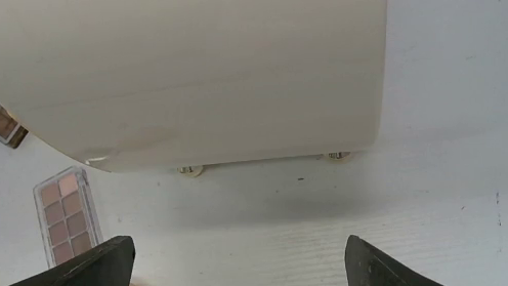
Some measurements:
[request] Is 100 mm more than the distance from the fingertips to the long eyeshadow palette at (65, 204)? True or false?
[reply] False
